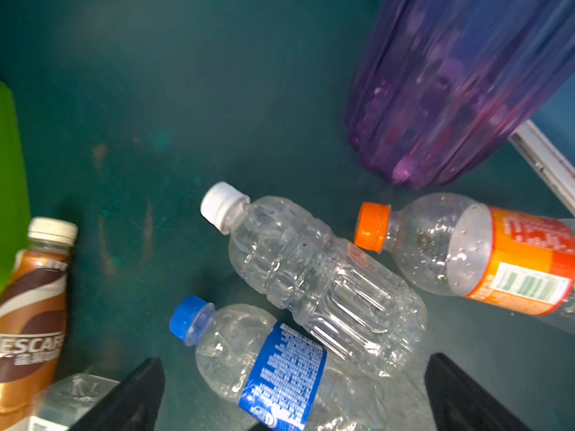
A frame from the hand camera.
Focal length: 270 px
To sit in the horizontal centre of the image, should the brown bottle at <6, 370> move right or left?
Right

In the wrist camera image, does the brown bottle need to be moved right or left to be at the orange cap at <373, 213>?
Right

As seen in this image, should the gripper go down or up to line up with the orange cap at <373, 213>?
Up

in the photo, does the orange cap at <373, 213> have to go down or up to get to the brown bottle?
Down

